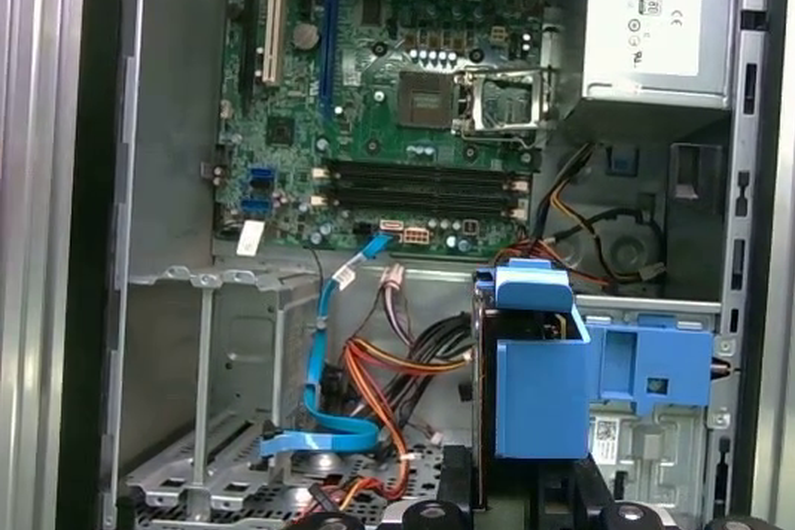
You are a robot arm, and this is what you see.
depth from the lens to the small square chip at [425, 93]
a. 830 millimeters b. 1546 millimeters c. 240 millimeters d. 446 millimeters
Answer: d.
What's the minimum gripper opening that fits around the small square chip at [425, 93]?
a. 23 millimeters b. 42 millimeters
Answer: b.
